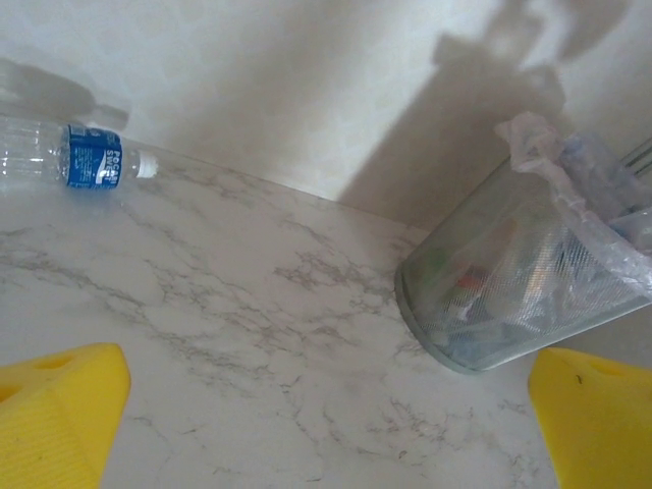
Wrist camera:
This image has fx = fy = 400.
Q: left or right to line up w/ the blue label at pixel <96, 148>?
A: left
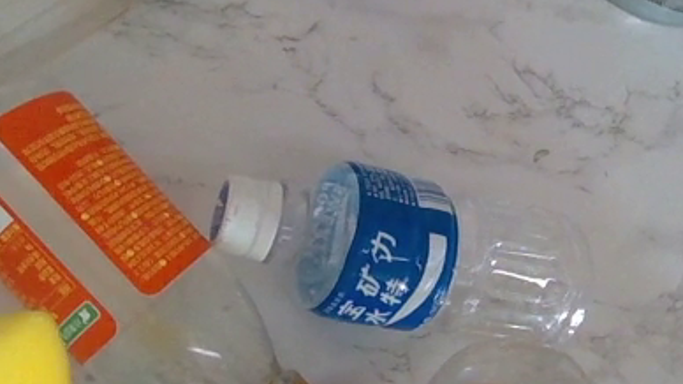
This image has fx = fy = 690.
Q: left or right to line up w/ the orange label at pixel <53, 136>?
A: left
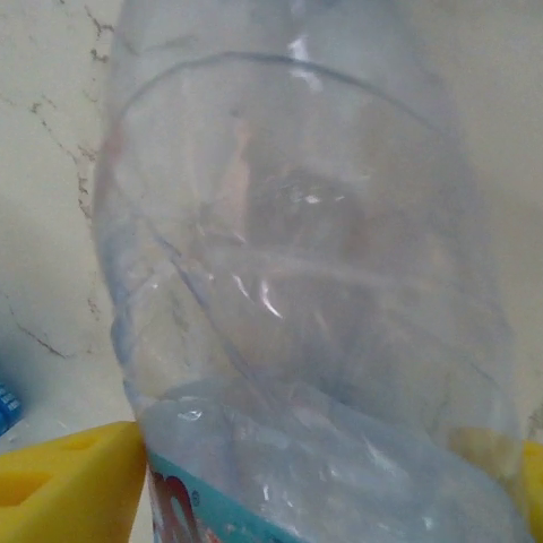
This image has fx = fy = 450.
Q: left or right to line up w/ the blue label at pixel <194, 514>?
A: left
